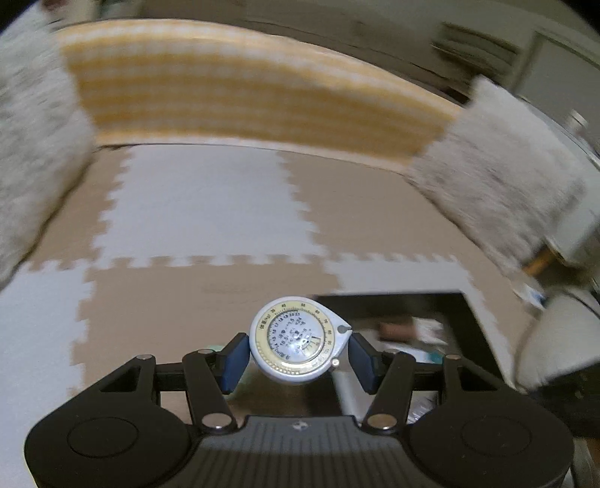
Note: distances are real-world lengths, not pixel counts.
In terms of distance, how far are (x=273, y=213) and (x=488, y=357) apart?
1.092ft

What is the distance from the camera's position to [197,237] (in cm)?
32.1

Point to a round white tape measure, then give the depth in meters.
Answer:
(296, 343), 0.145 meters

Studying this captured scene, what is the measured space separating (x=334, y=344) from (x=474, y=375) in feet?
0.260

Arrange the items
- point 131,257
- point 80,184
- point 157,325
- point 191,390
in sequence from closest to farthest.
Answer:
point 191,390, point 157,325, point 131,257, point 80,184

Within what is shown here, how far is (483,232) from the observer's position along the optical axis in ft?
1.648

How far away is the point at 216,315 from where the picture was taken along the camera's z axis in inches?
10.44

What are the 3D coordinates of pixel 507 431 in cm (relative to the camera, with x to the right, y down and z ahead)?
(5.0, 3.8, 4.5)

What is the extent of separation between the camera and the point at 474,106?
47.2 centimetres

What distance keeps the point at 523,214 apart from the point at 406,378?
0.583 metres

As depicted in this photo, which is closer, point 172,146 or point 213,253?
point 213,253

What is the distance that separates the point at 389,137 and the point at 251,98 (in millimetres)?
313

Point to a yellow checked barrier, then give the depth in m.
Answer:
[255,101], 0.417 m

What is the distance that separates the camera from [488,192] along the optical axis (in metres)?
0.468

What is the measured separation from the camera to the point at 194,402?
69 mm

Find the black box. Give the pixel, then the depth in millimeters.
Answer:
(465, 326), 280 millimeters

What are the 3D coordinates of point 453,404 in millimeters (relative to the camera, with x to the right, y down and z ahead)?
(41, 35, 61)

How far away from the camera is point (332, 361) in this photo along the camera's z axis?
140 mm

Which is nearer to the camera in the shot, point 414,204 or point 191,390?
point 191,390

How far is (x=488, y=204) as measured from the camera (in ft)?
1.556
